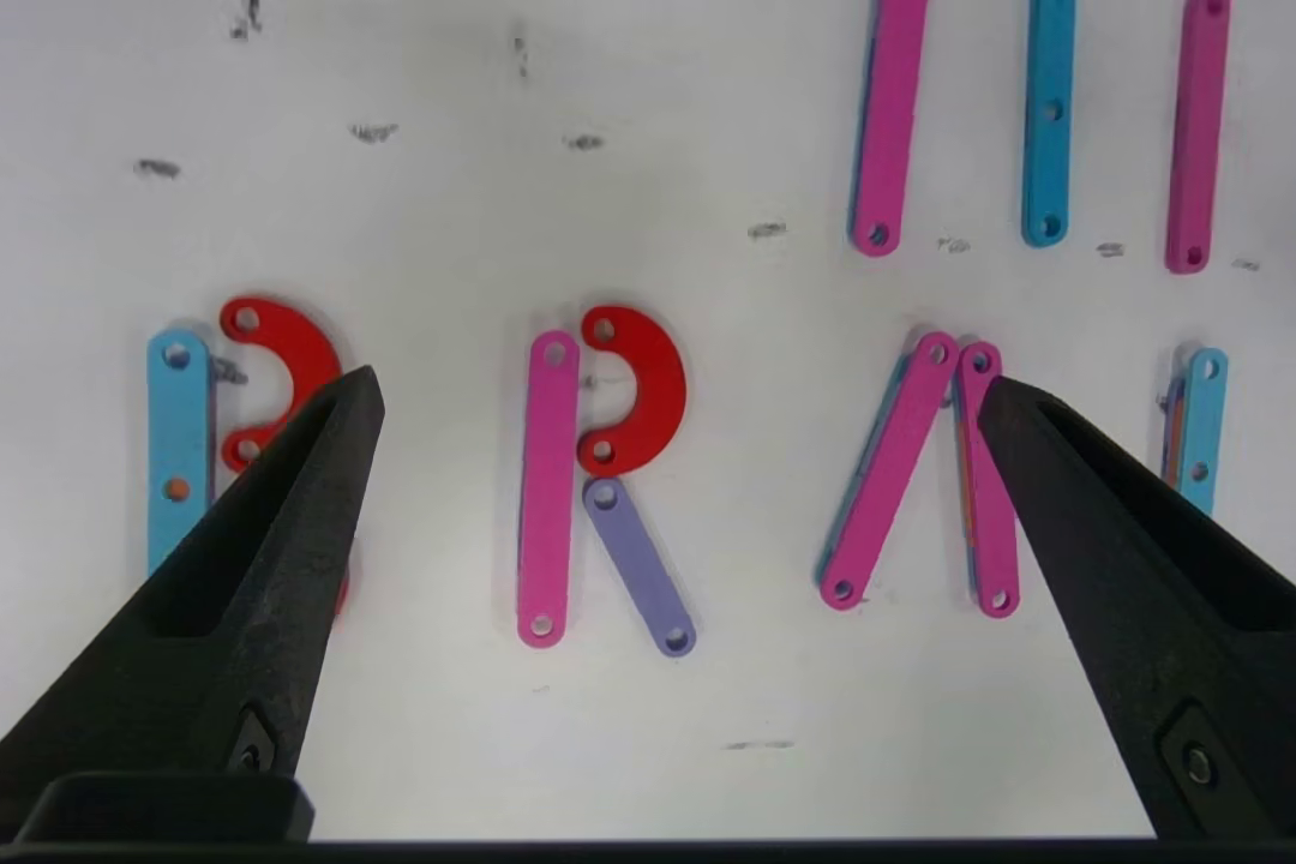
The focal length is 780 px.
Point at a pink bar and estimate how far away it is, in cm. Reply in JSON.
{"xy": [555, 349], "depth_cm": 31.5}
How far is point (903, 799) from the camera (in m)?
0.376
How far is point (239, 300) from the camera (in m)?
0.290
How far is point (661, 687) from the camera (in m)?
0.346
